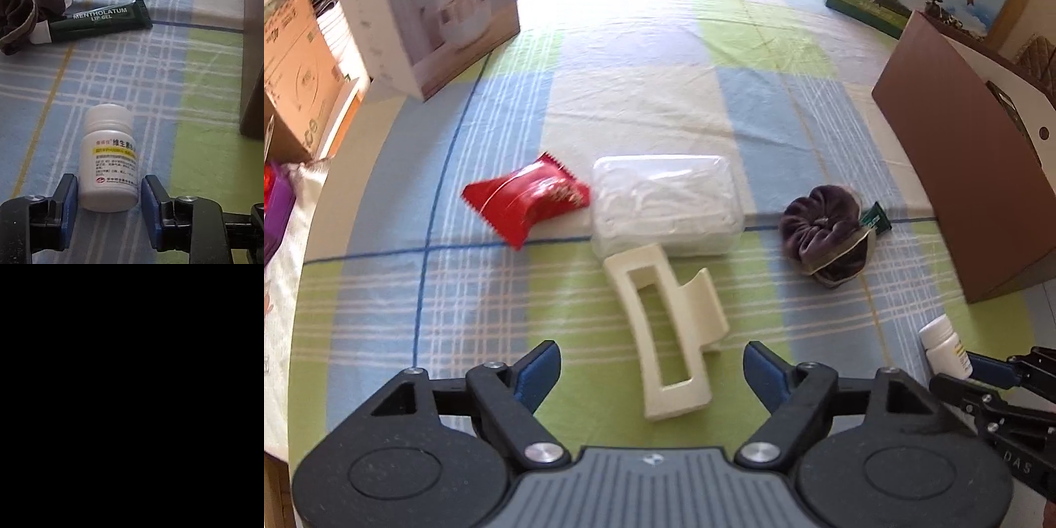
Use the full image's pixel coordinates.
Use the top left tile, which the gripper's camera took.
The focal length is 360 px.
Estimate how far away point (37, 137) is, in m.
0.20
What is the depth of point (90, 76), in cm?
22.0
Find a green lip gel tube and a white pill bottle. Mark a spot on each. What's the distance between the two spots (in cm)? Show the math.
Green lip gel tube: at (100, 18), depth ≈ 23.7 cm
White pill bottle: at (110, 159), depth ≈ 13.5 cm
Difference in the image plane ≈ 7.7 cm
Depth difference = 23.7 - 13.5 = 10.2 cm
Distance = √(difference in the image plane² + depth difference²) = √(7.7² + 10.2²) = 12.8 cm
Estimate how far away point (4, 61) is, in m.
0.24
